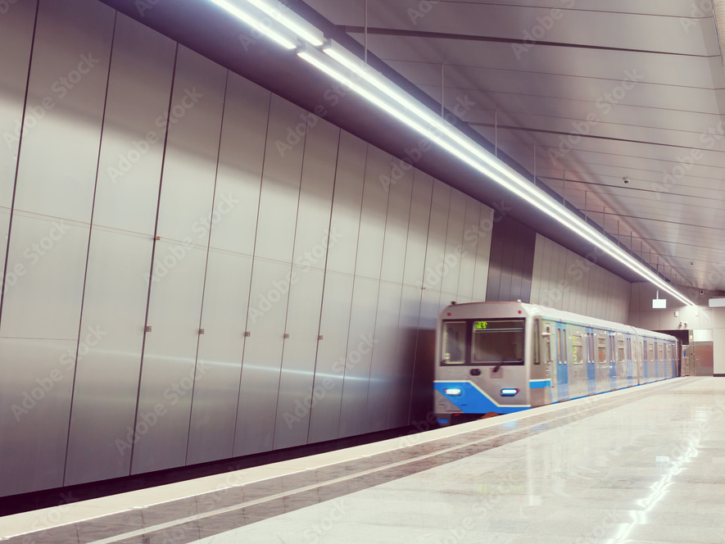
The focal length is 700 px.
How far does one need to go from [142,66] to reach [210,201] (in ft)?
7.04

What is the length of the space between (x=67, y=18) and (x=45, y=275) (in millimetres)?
3024

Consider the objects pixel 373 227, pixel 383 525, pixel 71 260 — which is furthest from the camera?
pixel 373 227

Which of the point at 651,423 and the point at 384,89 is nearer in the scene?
the point at 384,89

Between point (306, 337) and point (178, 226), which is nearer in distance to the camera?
point (178, 226)

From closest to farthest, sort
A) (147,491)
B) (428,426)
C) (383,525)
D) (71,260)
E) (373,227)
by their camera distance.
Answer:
(383,525) < (147,491) < (71,260) < (373,227) < (428,426)

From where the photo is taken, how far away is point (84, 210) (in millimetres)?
8468

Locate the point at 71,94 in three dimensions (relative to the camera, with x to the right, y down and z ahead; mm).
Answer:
(-3426, -2089, 8266)

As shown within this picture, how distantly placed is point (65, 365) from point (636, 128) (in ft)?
29.3

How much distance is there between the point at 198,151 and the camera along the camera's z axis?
10.2 metres

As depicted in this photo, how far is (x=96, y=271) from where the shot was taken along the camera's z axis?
862 cm

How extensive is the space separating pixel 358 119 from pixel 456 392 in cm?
571

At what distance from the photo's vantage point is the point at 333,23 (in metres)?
9.11

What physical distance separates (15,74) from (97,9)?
1.46m

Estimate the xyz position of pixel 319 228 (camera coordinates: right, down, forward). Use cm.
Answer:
(-80, -82, 1309)

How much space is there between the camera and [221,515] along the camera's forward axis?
13.9ft

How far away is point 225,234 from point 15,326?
370cm

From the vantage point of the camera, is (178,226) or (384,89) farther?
(178,226)

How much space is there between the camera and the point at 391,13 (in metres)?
8.54

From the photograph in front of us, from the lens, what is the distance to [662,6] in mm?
6784

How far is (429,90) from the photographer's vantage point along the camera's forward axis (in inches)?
439

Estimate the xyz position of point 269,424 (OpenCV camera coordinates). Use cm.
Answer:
(-156, 258, 1178)

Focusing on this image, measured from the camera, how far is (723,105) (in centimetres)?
927
